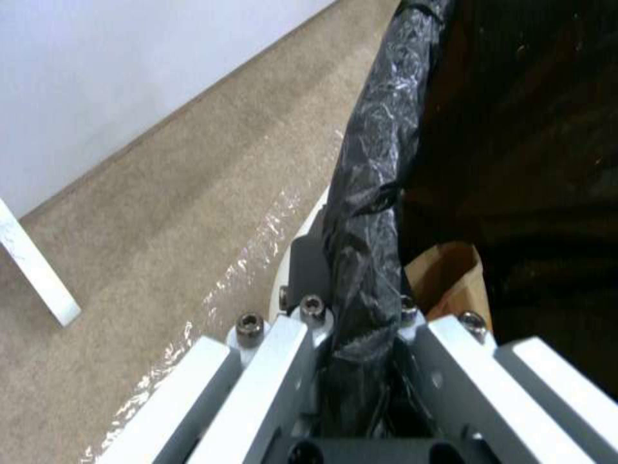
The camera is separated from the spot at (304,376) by 0.086 m.
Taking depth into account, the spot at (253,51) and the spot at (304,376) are 0.711 m apart.
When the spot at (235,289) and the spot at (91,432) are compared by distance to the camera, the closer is the spot at (91,432).
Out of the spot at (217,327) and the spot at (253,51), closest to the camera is the spot at (217,327).
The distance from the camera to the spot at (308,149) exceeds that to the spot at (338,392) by 0.560 m.
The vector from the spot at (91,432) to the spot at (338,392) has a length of 0.410 m.
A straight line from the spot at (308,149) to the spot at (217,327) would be 0.327 m long.
